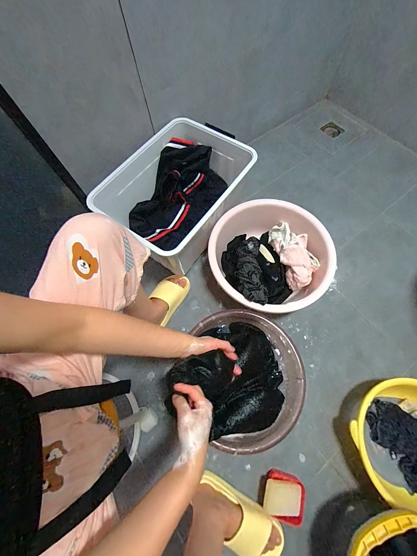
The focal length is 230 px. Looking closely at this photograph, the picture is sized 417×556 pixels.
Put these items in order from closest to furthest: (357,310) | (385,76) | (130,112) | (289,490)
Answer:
(289,490)
(130,112)
(357,310)
(385,76)

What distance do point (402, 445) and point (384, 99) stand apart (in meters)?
1.327

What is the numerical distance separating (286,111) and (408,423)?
4.131 feet

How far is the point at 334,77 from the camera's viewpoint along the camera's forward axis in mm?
992

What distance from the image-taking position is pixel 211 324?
0.724 meters

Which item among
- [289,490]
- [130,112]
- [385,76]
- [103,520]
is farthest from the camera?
[385,76]

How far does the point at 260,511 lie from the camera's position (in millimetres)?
587

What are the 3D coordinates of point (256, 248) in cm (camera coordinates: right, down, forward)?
(16.1, -10.5, 76.8)

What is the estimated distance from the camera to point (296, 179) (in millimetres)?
1004

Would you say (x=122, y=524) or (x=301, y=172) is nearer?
(x=122, y=524)

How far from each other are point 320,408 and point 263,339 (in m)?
0.254

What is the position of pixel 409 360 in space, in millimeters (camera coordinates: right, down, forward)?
(607, 244, 703)

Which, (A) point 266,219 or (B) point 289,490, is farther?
(A) point 266,219

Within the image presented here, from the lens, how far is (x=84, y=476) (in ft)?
1.200

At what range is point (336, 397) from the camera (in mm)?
699

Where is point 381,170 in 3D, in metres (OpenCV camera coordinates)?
(0.765, -0.483, 0.981)

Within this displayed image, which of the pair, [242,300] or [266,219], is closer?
[242,300]

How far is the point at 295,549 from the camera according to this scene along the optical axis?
603mm

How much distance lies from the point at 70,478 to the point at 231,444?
36.5 centimetres

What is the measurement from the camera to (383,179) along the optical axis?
97.2 cm

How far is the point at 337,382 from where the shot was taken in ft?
2.337

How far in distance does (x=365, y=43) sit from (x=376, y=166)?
491 millimetres

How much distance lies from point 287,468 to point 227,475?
0.520 feet
